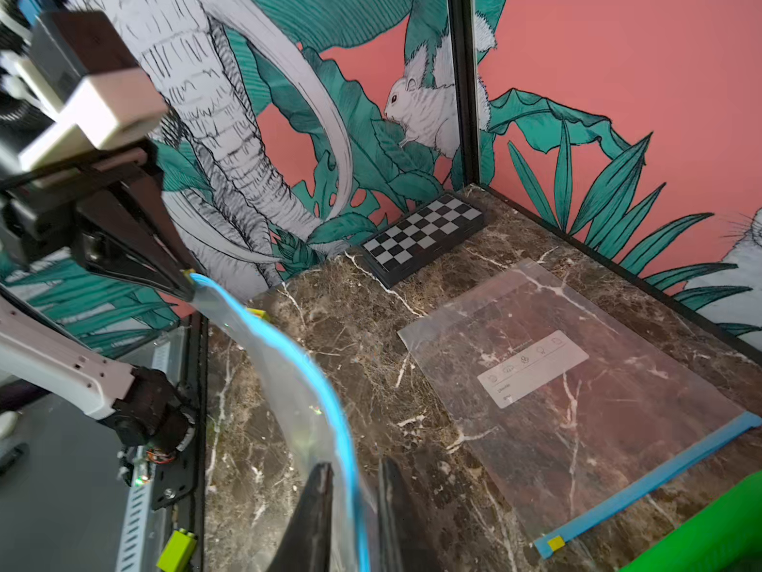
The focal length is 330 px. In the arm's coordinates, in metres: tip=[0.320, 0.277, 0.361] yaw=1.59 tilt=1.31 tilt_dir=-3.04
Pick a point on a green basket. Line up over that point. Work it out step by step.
Green basket: pixel (712, 534)
Going straight down, the gripper lands: below the picture
Error right in the picture: about 0.205 m
Error up in the picture: about 0.031 m
Picture right, in the arm's axes = (cos(yaw), sin(yaw)) = (cos(1.59), sin(1.59)) = (-0.019, 1.000)
Picture up, in the arm's axes = (-sin(yaw), cos(yaw)) = (-1.000, -0.019)
Move = error right * picture right + error up * picture up = 0.205 * (-0.019, 1.000) + 0.031 * (-1.000, -0.019) = (-0.035, 0.204) m
Target = tip + move = (0.320, 0.277) + (-0.035, 0.204) = (0.285, 0.481) m
Length of the move = sqrt((-0.035)^2 + 0.204^2) = 0.207 m
Lined up to begin with (within 0.02 m)? 0.207 >= 0.02, so no
